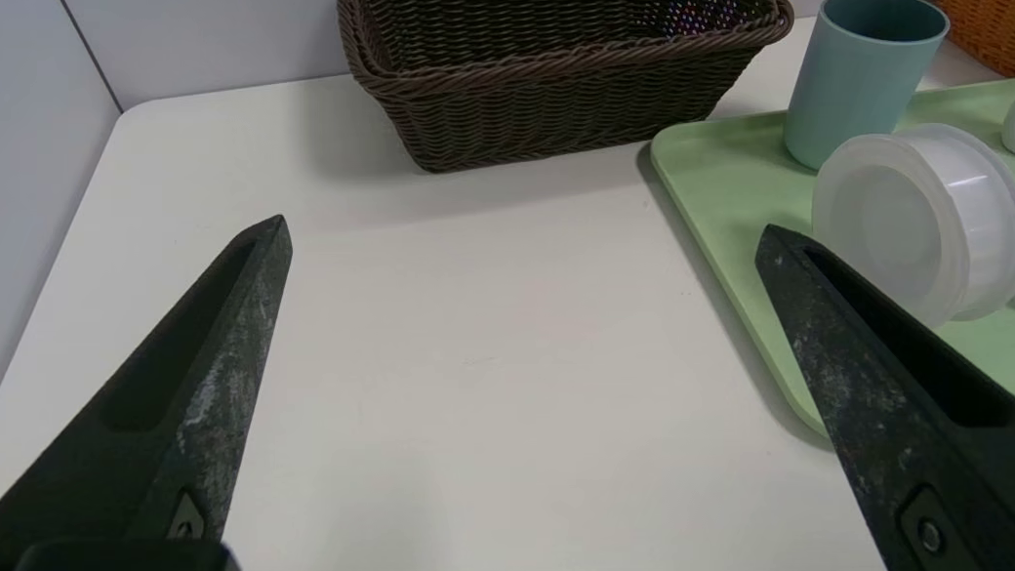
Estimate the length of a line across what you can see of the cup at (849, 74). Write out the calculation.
Actual size ≈ 6.9 cm
Edge pixels: (806, 51), (906, 105)
Size in the image = √((906 − 806)² + (105 − 51)²) = 114 px
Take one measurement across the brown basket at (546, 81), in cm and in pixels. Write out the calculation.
Actual size ≈ 29.0 cm
Edge pixels: (351, 70), (790, 8)
Size in the image = √((790 − 351)² + (70 − 8)²) = 443 px
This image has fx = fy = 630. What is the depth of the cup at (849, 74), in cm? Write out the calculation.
Depth = focal length × actual size ÷ size in the image = 630 × 6.9 ÷ 114 = 38.1 cm
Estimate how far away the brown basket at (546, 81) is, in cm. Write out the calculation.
Depth = focal length × actual size ÷ size in the image = 630 × 29.0 ÷ 443 = 41.2 cm
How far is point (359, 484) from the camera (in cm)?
30.5
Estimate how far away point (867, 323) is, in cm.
9.5
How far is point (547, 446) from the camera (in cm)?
31.3
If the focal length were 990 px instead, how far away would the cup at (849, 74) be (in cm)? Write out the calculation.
Depth = focal length × actual size ÷ size in the image = 990 × 6.9 ÷ 114 = 59.9 cm
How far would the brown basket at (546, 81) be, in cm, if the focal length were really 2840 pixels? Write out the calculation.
Depth = focal length × actual size ÷ size in the image = 2840 × 29.0 ÷ 443 = 185.9 cm
